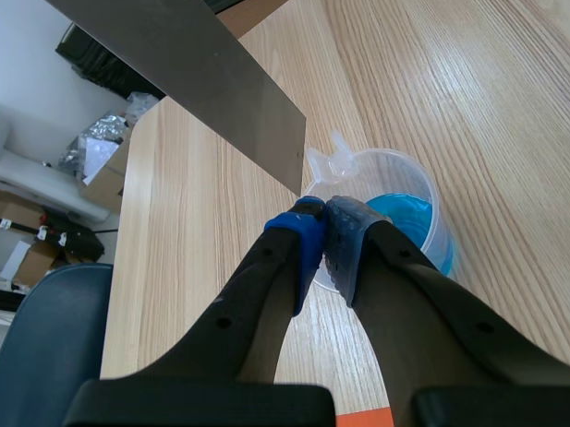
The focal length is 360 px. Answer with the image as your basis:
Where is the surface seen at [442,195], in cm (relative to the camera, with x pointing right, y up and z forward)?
(12.3, 1.4, 28.2)

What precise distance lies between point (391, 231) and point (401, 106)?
10.67 inches

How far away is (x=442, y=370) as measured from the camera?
0.07m

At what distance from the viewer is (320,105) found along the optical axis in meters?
0.40

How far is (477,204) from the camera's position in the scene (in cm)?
26.3

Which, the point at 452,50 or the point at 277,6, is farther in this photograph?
the point at 277,6

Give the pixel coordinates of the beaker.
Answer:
(403, 212)

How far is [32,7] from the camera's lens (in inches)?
72.60

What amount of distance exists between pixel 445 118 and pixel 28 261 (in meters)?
2.04

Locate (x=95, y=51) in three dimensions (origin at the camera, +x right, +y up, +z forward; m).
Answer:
(-0.983, 0.845, 1.891)

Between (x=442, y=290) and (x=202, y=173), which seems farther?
(x=202, y=173)

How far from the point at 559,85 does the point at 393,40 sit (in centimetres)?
16.8

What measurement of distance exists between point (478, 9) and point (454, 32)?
0.03 m

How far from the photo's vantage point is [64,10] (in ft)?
0.27

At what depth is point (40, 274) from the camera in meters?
1.80

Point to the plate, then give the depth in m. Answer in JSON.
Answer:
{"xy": [196, 65], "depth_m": 0.120}

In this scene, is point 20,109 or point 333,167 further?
point 20,109

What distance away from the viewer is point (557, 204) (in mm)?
233

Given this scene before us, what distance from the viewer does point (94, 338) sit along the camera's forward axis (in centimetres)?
49.3
